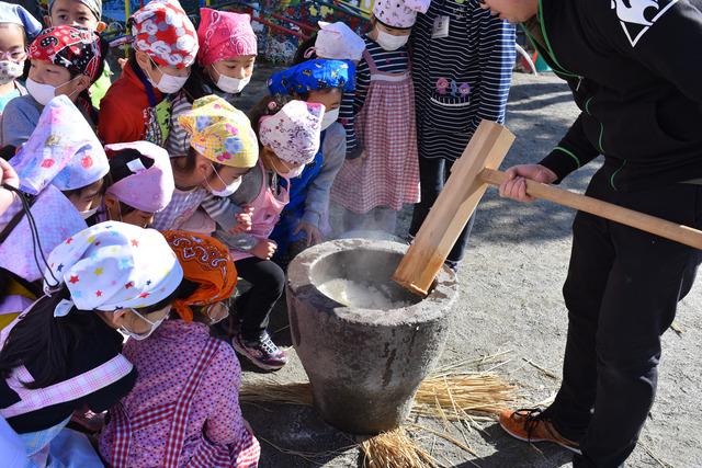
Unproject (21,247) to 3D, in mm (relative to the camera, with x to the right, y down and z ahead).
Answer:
(-984, 39, 1916)

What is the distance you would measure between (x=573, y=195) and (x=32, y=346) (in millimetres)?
1695

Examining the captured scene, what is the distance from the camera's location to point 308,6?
317 inches

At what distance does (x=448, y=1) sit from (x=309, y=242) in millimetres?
1449

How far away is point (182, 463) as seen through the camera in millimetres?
2160

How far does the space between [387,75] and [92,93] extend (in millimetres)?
1589

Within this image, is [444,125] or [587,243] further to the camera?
[444,125]

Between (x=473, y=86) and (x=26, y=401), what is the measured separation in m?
2.62

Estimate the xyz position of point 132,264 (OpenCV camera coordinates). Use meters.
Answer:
(-0.61, 0.09, 1.79)

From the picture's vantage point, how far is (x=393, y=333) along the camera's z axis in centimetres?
236

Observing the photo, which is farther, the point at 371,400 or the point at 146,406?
the point at 371,400

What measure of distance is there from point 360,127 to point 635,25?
211 cm

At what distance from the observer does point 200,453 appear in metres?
2.21

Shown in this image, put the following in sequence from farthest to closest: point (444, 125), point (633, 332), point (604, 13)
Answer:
point (444, 125) → point (633, 332) → point (604, 13)

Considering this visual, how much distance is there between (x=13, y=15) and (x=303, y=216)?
1727 mm

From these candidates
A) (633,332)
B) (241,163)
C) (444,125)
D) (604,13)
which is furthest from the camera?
(444,125)

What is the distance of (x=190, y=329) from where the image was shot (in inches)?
85.8

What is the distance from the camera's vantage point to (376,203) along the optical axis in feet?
12.9

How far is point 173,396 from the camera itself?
2.11 metres

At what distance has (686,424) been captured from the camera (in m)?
3.04

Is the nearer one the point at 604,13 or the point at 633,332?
the point at 604,13

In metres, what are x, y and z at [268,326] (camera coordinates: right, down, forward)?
(-0.45, 0.50, 3.46)

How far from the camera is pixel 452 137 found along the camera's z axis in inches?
142
